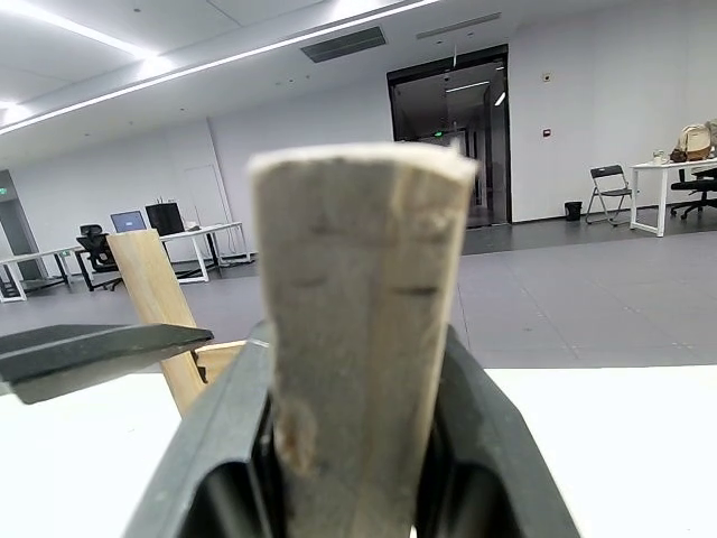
Prompt: What's the distance between point (323, 219) and point (646, 457) (centimeters)?
Response: Looks like 31.1 centimetres.

Prompt: Point (389, 513) from point (86, 474), distance (centimeters)?
Response: approx 37.6 centimetres

Prompt: Looking at this photo, is point (371, 488) or point (621, 437) farther from where the picture was taken?
Response: Point (621, 437) is farther.

Prompt: What distance separates point (323, 219) from the camera (centimeters)?
Response: The camera is 5.2 centimetres from point (323, 219).

Prompt: camera to point (646, 457) distance pls
Give it in centimeters.
Response: Close to 23.9 centimetres.

Prompt: Pick the nearer of point (86, 474) and point (389, 513).
Response: Point (389, 513) is in front.

